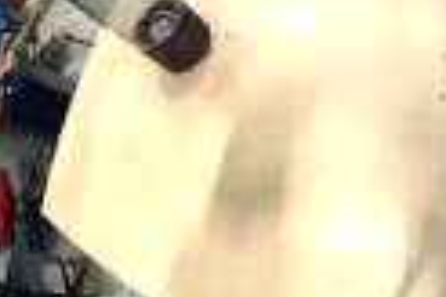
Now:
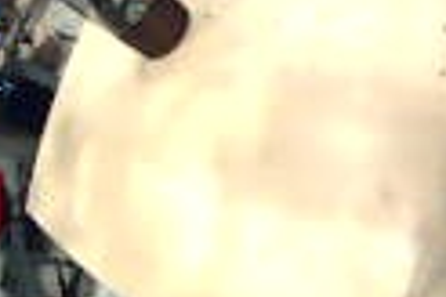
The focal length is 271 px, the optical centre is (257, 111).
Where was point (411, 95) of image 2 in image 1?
[414, 118]
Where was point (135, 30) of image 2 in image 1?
[163, 48]
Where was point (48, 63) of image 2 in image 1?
[54, 63]
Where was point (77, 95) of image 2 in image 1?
[97, 104]
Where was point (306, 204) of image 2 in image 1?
[320, 211]
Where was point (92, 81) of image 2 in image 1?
[112, 91]
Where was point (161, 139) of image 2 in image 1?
[184, 149]
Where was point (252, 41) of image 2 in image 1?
[270, 62]
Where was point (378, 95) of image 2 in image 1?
[385, 117]
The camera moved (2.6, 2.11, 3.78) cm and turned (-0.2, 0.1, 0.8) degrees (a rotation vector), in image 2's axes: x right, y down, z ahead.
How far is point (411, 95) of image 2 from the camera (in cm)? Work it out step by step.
In image 1: (414, 118)
Lens distortion: too large to triangulate
Depth ≈ 26.5 cm
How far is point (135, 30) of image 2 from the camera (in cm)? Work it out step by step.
In image 1: (163, 48)
Lens distortion: too large to triangulate
Depth ≈ 38.0 cm
